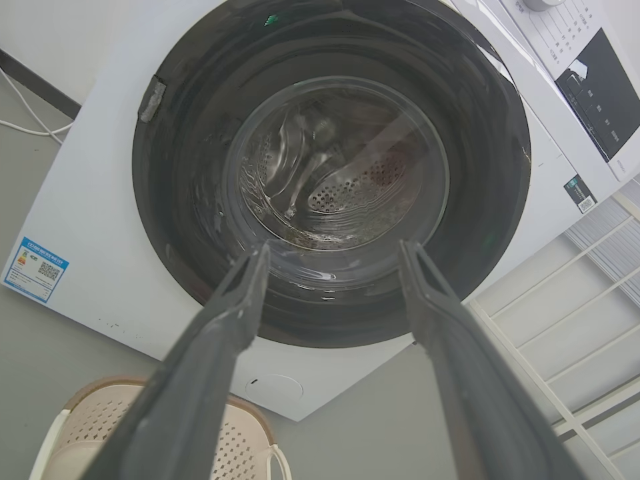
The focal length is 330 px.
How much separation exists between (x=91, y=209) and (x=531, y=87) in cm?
59.5

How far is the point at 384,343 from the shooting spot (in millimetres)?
598

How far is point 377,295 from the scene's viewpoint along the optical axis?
0.514 m

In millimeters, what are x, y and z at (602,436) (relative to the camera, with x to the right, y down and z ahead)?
(1430, 1004, 1542)

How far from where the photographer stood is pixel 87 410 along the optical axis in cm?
42.3

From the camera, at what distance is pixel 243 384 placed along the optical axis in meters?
0.650

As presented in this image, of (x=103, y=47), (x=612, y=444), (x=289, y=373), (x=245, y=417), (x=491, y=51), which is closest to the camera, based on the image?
(x=491, y=51)

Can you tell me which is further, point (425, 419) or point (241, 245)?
point (425, 419)

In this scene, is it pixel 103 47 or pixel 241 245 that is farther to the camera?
pixel 103 47

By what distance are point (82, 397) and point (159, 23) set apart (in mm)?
426

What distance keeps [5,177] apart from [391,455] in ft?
3.702

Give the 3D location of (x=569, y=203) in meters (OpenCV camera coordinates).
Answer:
(0.369, -0.054, 0.458)

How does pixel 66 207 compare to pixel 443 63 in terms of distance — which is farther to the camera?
pixel 66 207

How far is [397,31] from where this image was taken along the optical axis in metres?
0.323

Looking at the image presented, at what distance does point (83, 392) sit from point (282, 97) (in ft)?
1.366

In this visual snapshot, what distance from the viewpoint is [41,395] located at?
48.4cm

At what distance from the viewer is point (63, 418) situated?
1.177 ft

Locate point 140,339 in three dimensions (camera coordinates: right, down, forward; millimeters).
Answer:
(-309, 171, 581)

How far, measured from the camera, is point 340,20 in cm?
32.2

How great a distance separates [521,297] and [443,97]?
1.796 meters

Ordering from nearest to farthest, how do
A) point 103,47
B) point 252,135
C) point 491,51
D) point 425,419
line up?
point 491,51
point 252,135
point 103,47
point 425,419

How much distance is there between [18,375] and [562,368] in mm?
2135

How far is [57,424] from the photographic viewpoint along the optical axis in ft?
1.143
